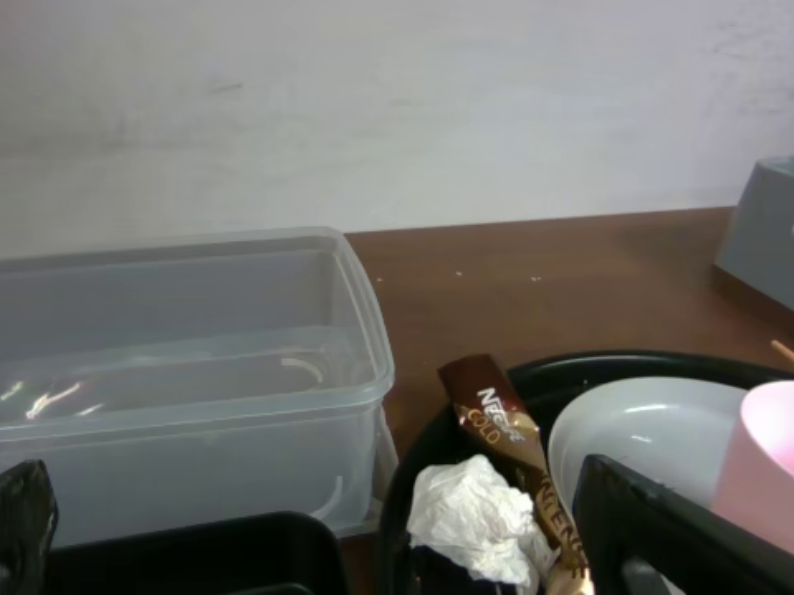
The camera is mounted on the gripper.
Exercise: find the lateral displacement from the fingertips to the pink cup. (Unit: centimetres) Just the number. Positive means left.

-17.5

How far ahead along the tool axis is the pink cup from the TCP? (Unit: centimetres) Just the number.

7.9

